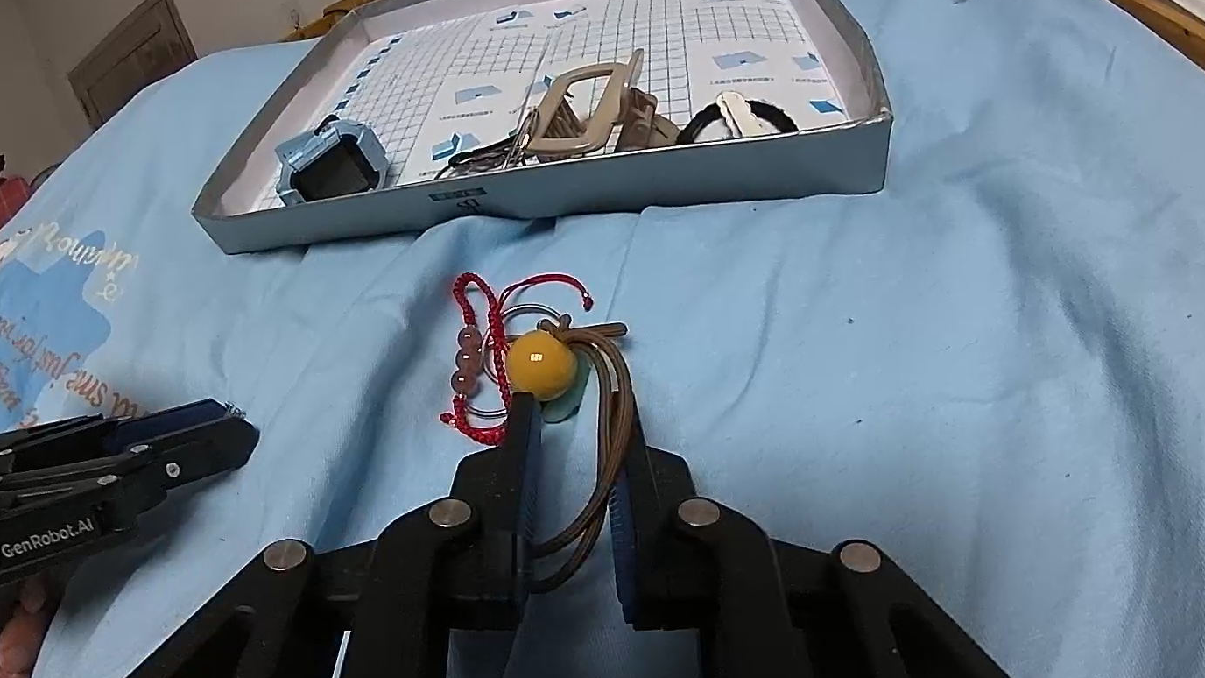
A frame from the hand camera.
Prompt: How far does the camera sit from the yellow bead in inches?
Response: 4.9 inches

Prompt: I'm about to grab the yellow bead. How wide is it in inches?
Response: 0.6 inches

